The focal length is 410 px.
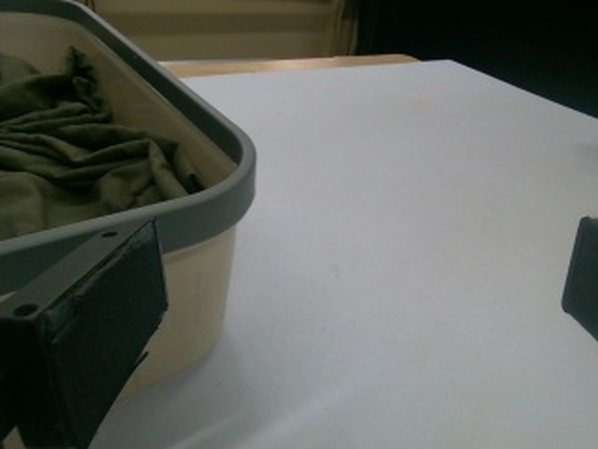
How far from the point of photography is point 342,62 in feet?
2.170

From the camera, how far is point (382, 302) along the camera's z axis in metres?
0.217

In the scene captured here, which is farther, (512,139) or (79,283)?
(512,139)

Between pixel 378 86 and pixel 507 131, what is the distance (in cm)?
16.8

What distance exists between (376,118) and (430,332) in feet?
0.929

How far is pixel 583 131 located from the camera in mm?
487

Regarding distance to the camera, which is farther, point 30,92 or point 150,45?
point 150,45

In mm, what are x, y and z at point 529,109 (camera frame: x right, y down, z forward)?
(313, -156, 530)

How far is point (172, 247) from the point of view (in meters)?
0.115

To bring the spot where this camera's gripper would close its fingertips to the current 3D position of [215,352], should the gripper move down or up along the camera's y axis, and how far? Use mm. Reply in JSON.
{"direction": "down", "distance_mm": 54}

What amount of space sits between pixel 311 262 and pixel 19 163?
0.155m

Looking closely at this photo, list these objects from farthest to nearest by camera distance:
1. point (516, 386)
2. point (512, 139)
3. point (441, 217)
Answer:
point (512, 139), point (441, 217), point (516, 386)

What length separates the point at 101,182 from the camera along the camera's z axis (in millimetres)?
192

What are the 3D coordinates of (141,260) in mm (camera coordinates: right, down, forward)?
(-31, 7, 81)

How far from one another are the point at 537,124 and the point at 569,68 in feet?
2.567

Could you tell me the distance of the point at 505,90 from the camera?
585 mm

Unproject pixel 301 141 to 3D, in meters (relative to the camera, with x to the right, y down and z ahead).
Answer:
(0.003, -0.074, 0.363)

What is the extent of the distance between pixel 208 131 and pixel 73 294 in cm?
11.0

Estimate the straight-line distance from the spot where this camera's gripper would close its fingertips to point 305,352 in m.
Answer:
0.094

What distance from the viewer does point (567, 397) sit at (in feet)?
0.598

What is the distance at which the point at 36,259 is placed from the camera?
0.271 ft

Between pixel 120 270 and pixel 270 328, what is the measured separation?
128mm

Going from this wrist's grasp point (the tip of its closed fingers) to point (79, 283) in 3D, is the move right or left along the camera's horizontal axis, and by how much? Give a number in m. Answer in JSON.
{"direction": "left", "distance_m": 0.050}

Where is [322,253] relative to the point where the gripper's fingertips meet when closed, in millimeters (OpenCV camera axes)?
(-2, 15, 132)

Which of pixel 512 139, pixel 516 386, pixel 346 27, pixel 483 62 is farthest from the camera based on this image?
pixel 346 27

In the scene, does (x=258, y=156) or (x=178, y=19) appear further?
(x=178, y=19)

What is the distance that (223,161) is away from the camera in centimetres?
15.6
